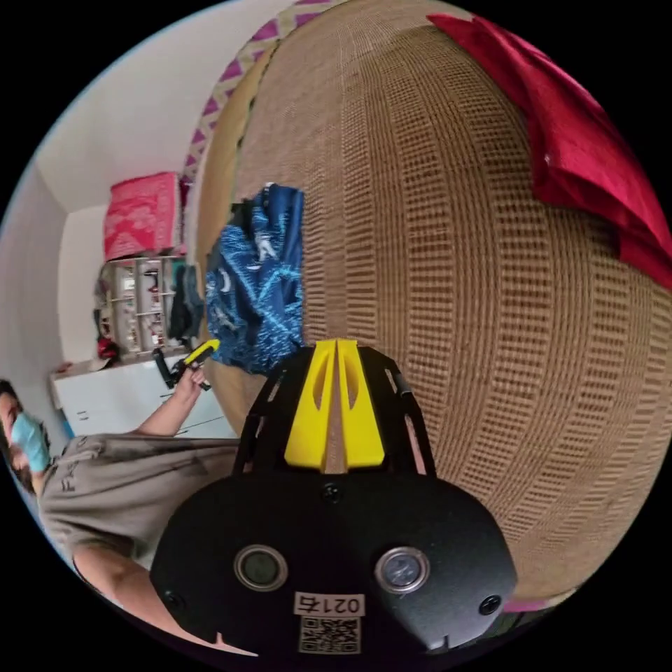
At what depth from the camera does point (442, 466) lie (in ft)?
0.44

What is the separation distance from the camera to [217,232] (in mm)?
505

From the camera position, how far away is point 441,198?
0.333 ft

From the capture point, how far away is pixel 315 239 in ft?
0.63

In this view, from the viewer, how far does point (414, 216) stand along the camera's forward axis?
11.9 centimetres

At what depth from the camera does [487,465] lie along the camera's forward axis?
0.11 meters

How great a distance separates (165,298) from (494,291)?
3005 millimetres

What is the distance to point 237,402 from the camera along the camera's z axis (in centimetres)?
53.4

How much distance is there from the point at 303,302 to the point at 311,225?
0.09 meters

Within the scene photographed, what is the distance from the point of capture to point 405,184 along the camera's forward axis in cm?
11.6

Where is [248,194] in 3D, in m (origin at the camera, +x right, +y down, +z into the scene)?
(-0.188, -0.302, 0.314)

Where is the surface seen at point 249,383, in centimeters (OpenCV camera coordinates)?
(-20.0, 9.4, 40.5)

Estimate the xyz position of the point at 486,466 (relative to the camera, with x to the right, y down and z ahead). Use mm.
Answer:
(114, 97, 109)

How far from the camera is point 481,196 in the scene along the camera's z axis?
8.5 cm
